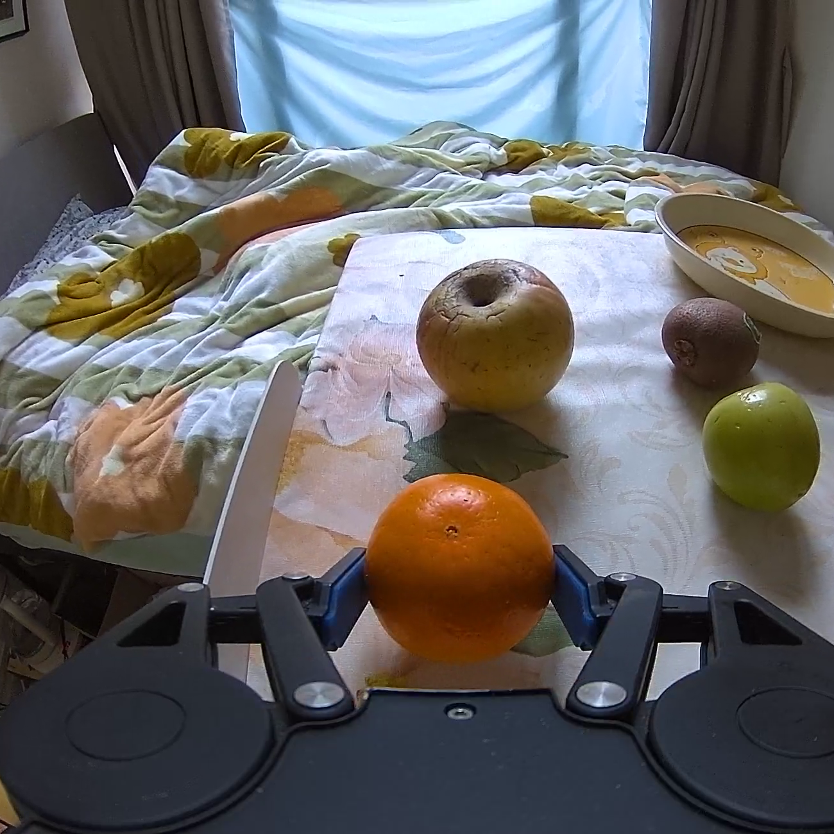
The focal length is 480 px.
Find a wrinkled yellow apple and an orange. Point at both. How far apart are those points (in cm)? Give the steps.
Wrinkled yellow apple: at (497, 325), depth ~ 18.5 cm
Orange: at (458, 566), depth ~ 11.8 cm
Offset in the image plane ~ 8.0 cm
Depth offset = 18.5 - 11.8 = 6.7 cm
Total distance = sqrt(offset in the image plane**2 + depth offset**2) = sqrt(8.0**2 + 6.7**2) = 10.4 cm
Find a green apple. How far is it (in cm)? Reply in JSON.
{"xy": [761, 438], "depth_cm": 16.1}
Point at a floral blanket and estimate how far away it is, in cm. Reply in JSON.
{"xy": [101, 403], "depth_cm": 53.6}
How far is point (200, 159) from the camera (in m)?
0.782
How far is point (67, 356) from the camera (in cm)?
55.1
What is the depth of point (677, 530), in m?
0.182
